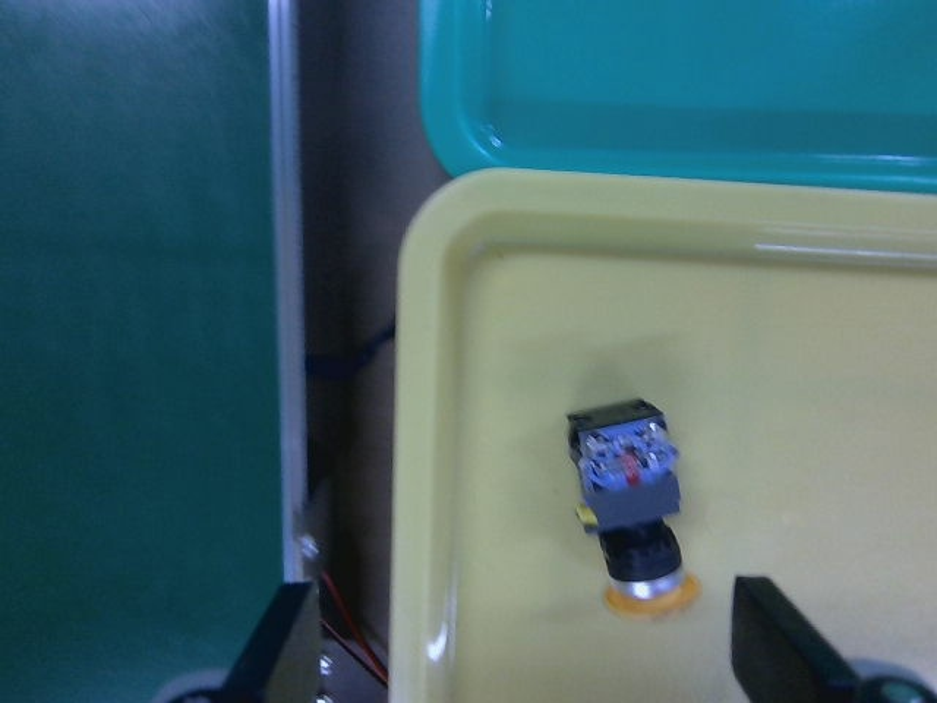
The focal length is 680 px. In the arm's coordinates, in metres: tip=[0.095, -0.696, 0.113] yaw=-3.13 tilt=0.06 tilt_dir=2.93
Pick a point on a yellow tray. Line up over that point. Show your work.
Yellow tray: pixel (766, 311)
Where the gripper would land: (484, 463)
Gap right in the picture ~ 0.114 m
Gap up in the picture ~ 0.062 m
Picture right, in the arm's axes = (cos(yaw), sin(yaw)) = (cos(-3.13), sin(-3.13)) = (-1.000, -0.012)
Picture up, in the arm's axes = (-sin(yaw), cos(yaw)) = (0.012, -1.000)
Move = gap right * picture right + gap up * picture up = 0.114 * (-1.000, -0.012) + 0.062 * (0.012, -1.000) = (-0.113, -0.063) m
Target = tip + move = (0.095, -0.696) + (-0.113, -0.063) = (-0.018, -0.759) m
Distance to move = sqrt((-0.113)**2 + (-0.063)**2) = 0.129 m
Already lined up (within 0.02 m)? 0.129 >= 0.02, so no
